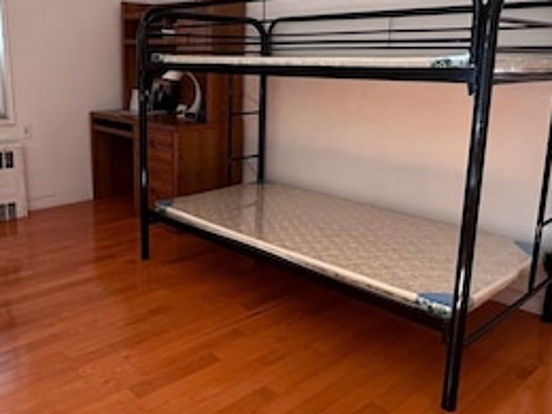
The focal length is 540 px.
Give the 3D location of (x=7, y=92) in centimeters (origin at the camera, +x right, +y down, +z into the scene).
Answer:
(-203, -87, 383)

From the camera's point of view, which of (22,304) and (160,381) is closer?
(160,381)

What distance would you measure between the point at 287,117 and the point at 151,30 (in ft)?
3.50

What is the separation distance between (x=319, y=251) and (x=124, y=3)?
3063mm

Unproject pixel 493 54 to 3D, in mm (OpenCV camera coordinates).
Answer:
(666, -487, 1759)

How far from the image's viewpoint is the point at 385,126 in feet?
10.4

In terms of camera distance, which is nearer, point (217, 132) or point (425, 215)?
point (425, 215)

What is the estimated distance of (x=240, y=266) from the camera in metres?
3.24

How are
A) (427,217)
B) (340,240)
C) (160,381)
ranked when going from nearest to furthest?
(160,381)
(340,240)
(427,217)

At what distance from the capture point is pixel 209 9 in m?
3.71

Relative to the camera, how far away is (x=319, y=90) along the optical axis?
342 centimetres

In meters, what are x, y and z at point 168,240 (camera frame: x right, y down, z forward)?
(-0.74, 0.22, 3.61)

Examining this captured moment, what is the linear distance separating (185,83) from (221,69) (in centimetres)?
148

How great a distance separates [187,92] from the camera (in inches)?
159

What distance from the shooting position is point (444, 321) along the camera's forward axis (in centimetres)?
199

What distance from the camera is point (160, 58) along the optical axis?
3.39m

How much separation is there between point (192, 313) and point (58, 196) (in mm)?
2233

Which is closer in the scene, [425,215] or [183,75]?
[425,215]

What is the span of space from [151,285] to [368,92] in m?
1.65

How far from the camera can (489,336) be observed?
2645mm

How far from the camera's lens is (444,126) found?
2.93m

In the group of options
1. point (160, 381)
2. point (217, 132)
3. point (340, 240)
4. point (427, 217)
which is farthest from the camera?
point (217, 132)

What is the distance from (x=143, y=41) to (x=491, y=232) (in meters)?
2.09
